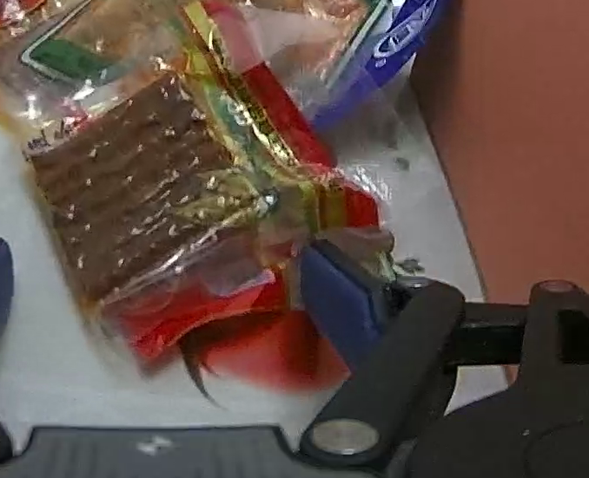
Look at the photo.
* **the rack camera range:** not in the image
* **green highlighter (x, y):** no green highlighter in this image
